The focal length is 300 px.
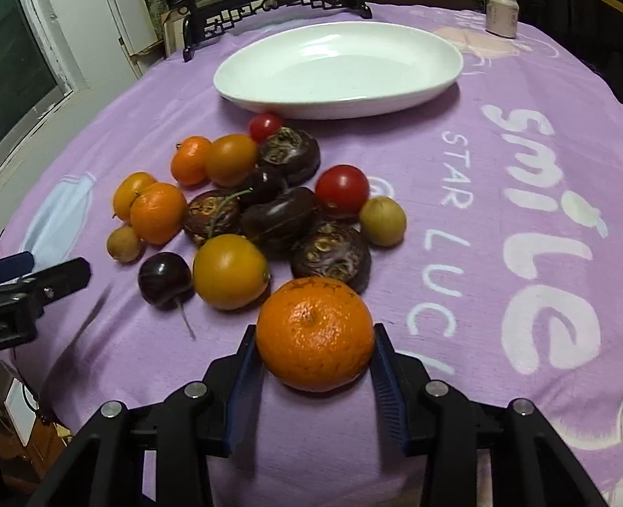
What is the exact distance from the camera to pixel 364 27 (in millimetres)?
314

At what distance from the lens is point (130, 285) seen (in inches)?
6.57

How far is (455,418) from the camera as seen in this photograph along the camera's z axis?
6.0 cm

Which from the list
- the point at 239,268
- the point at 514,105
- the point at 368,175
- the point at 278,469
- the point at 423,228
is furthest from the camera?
the point at 514,105

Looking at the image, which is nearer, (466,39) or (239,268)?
(239,268)

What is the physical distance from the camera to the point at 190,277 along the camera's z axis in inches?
5.93

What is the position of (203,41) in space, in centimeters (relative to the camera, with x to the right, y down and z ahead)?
(-24.0, -46.5, 50.6)

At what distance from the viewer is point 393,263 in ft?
0.49

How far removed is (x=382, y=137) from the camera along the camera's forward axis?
8.31 inches

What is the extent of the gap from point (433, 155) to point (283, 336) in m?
0.17

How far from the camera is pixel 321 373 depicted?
0.09 m

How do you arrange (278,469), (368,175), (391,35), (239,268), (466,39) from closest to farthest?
(278,469), (239,268), (368,175), (391,35), (466,39)

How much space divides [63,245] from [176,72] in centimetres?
39.6

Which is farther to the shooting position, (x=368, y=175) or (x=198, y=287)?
(x=368, y=175)

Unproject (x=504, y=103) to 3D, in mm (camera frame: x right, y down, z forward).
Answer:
(188, -149, 223)

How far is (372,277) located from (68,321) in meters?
0.21

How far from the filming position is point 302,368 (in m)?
0.09

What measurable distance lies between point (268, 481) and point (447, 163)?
0.691 ft

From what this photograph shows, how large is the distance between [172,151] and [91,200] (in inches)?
3.71

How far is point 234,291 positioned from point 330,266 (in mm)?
44

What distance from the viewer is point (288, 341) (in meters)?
0.10

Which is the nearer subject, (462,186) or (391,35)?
(462,186)

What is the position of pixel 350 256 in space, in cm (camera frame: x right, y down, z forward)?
(1.7, 0.1, 13.3)
